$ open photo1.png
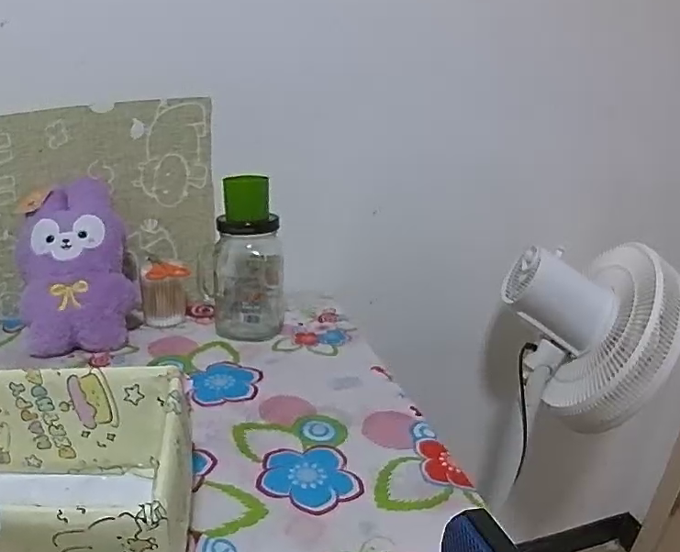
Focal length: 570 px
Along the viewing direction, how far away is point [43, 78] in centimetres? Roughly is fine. 62
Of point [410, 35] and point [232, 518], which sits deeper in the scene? point [410, 35]
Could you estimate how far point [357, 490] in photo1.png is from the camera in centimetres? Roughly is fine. 40
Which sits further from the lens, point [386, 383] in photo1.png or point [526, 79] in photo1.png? point [526, 79] in photo1.png
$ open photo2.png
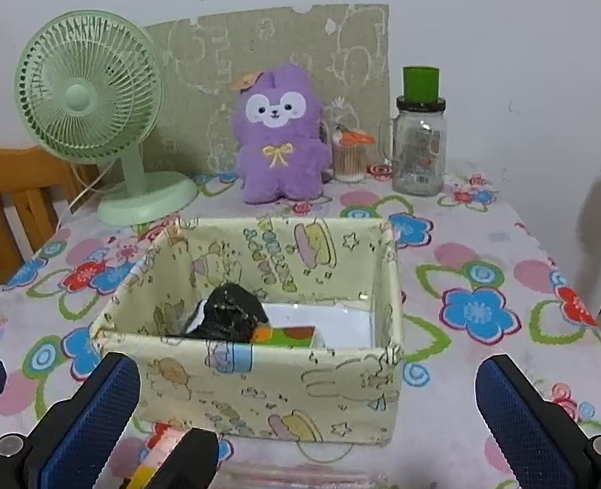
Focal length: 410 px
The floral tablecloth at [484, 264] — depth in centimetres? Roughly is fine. 43
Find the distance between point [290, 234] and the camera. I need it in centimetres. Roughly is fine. 35
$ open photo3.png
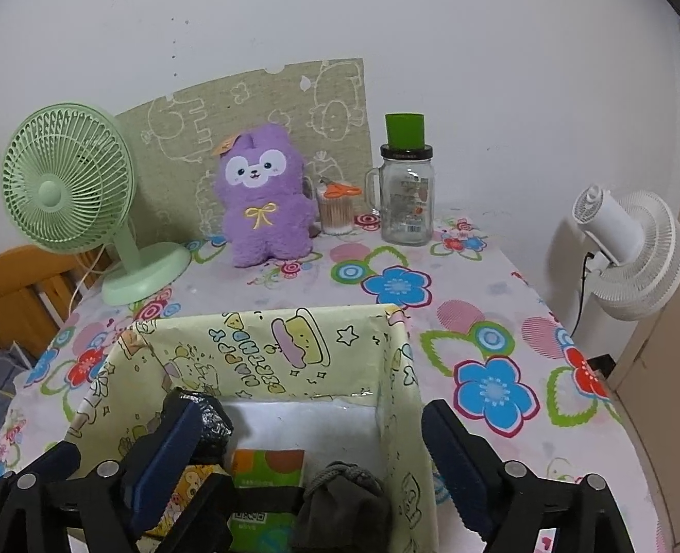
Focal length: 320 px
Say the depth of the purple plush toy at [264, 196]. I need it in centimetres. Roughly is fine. 42
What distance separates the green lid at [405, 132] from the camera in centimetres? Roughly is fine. 37
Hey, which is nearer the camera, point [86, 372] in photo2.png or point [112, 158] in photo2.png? point [86, 372] in photo2.png
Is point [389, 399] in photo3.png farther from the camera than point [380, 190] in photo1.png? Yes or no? no
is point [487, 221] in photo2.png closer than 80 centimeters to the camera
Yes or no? yes
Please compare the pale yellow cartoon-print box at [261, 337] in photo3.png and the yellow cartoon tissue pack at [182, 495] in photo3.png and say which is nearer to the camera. yellow cartoon tissue pack
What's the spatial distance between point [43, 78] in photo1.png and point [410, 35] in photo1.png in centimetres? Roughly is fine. 50
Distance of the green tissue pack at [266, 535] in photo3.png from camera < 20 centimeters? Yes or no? yes
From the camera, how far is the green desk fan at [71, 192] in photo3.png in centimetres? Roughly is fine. 27
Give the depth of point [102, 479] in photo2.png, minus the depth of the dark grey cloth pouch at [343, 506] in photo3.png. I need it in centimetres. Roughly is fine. 11
